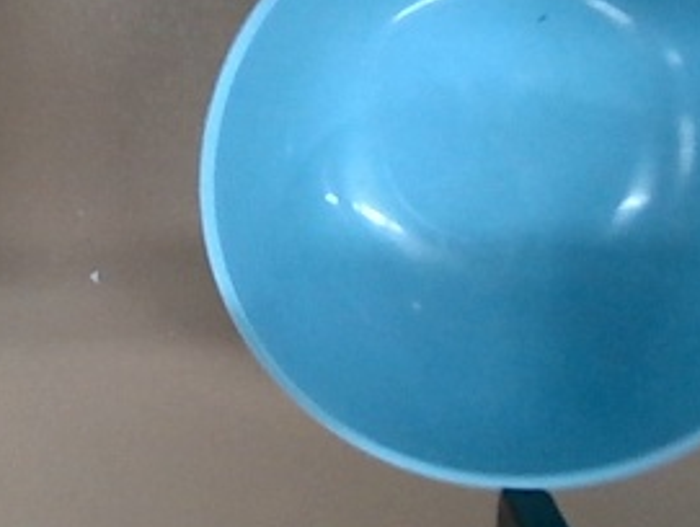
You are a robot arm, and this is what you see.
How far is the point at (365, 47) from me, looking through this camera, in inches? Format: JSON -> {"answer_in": 9.1}
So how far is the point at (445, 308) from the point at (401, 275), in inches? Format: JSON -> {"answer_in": 0.5}
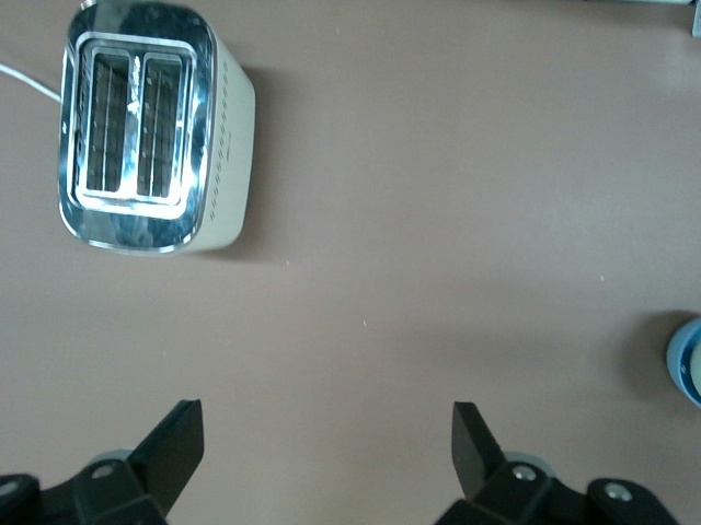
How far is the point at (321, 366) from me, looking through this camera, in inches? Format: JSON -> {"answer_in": 24.2}
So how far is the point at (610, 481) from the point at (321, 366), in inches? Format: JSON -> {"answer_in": 20.9}
